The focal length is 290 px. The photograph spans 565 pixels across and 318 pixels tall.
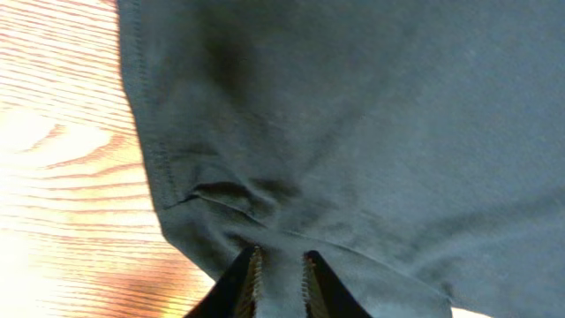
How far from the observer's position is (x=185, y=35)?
0.132 m

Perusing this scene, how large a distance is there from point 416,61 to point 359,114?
0.036 meters

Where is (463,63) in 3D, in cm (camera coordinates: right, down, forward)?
(8.7, -4.7, 13.8)

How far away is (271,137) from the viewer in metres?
0.154

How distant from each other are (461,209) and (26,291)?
30.1 cm

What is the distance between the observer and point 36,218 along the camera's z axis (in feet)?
0.578

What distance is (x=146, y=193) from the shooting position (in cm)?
16.9

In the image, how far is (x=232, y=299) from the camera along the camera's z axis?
0.200 ft

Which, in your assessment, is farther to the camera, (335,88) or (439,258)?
(439,258)

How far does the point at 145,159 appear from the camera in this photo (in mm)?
159

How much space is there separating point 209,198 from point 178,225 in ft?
0.097

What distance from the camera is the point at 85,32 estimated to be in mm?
131

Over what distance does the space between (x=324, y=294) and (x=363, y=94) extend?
0.107 m

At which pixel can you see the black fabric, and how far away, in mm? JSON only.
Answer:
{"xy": [353, 115], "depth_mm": 149}

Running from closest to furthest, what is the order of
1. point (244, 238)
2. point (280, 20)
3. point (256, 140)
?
point (280, 20) < point (256, 140) < point (244, 238)

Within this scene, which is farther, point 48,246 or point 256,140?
point 48,246

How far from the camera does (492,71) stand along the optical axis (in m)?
0.140

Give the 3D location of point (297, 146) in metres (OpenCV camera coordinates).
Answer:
(0.007, -0.007, 0.156)
